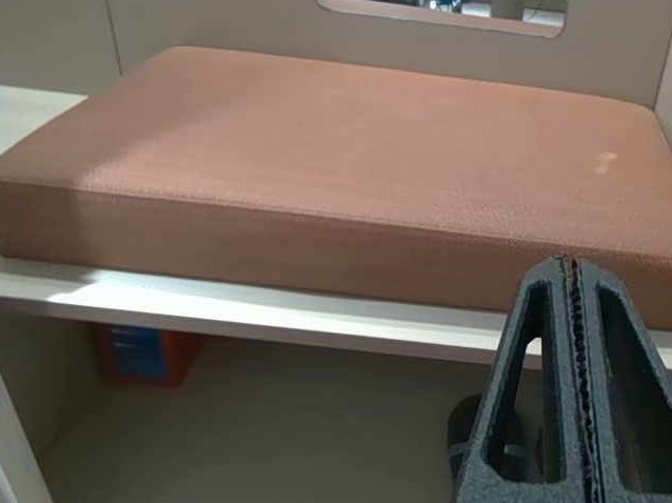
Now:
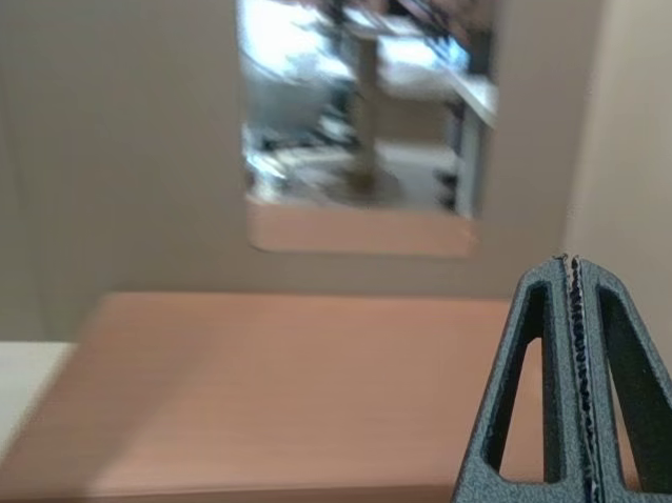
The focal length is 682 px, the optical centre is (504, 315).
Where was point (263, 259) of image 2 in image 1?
[329, 20]
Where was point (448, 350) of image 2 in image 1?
[511, 126]
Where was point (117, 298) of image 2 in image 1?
[178, 49]
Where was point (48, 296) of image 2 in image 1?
[119, 46]
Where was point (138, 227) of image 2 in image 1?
out of view
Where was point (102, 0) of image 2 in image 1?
out of view
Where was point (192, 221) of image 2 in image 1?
out of view
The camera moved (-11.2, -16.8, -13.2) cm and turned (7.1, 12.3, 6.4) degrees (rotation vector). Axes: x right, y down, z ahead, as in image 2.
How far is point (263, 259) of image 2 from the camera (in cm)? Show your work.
Same point in image 1: (329, 20)
Lens distortion: small
Corrected for the turn = (329, 20) rotated by (-7.1, -12.3, -6.4) degrees = (144, 125)
Parallax in y = 125 - 259 = -134 px
Pixels from centre = 125 - 315 = -190 px
Depth = (focal length * move down - pixels from centre * move ahead) / parallax = (682 * (-16.8) - (-190) * (-13.2)) / (-134) = (-11457.6 - 2508) / (-134) = -13965.6 / (-134) = 104.2 cm
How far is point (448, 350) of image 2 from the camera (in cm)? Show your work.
Same point in image 1: (511, 126)
Lens distortion: small
Corrected for the turn = (511, 126) rotated by (-7.1, -12.3, -6.4) degrees = (348, 220)
Parallax in y = 220 - 350 = -130 px
Pixels from centre = 220 - 315 = -95 px
Depth = (focal length * move down - pixels from centre * move ahead) / parallax = (682 * (-16.8) - (-95) * (-13.2)) / (-130) = (-11457.6 - 1254) / (-130) = -12711.6 / (-130) = 97.8 cm
